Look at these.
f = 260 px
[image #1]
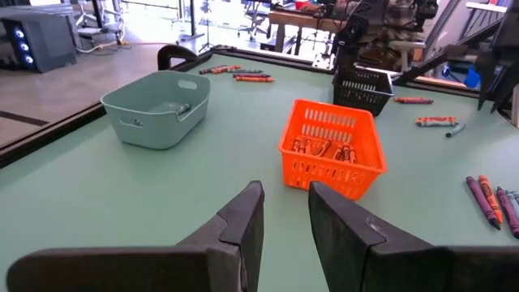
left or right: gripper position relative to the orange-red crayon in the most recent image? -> left
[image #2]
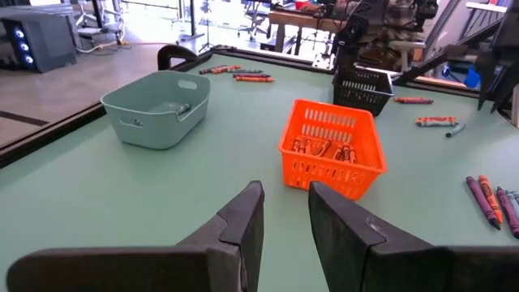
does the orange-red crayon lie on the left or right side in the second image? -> right
